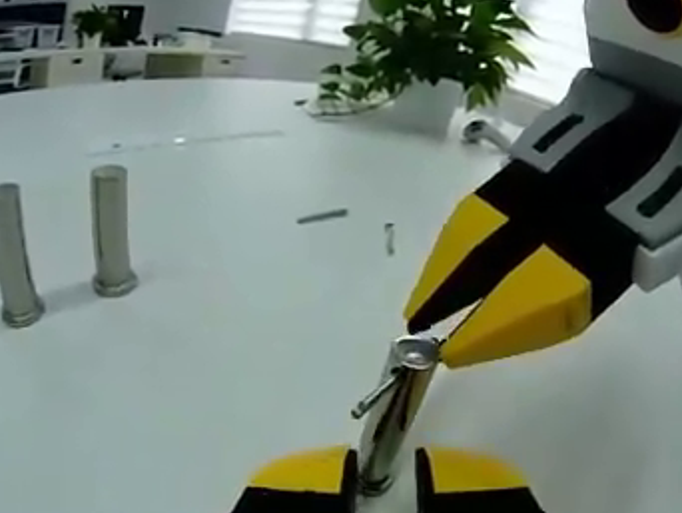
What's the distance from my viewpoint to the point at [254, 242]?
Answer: approximately 285 millimeters
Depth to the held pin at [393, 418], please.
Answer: approximately 119 millimeters
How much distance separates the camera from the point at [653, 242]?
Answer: approximately 98 millimeters
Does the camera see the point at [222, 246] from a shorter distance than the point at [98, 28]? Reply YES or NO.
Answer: YES
